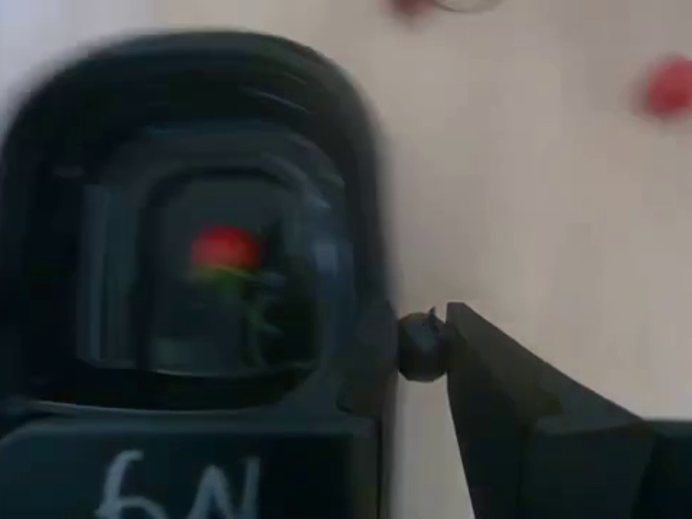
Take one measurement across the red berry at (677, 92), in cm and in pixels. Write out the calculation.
Physical size ≈ 2.4 cm
Edges: (677, 56), (677, 114)
Size in the image = 114 − 56 = 58 px
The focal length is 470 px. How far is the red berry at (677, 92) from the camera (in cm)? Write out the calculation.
Depth = focal length × physical size ÷ size in the image = 470 × 2.4 ÷ 58 = 19.4 cm
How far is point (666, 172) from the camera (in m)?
0.217
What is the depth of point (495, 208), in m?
0.218
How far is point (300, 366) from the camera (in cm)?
20.2
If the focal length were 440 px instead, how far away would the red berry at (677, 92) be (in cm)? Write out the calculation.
Depth = focal length × physical size ÷ size in the image = 440 × 2.4 ÷ 58 = 18.2 cm
